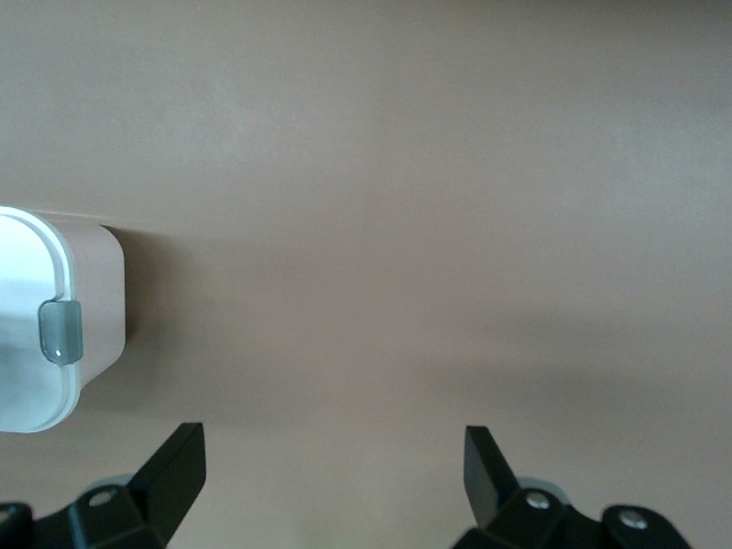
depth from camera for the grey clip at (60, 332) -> It's roughly 433 millimetres from the lens.
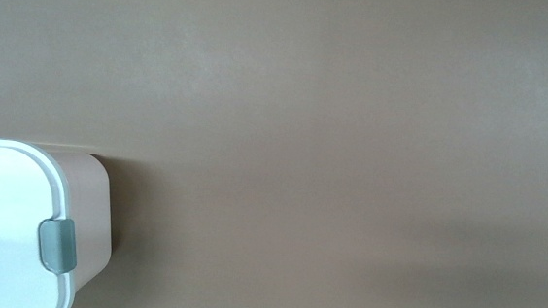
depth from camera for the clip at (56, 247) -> It's roughly 433 millimetres from the lens.
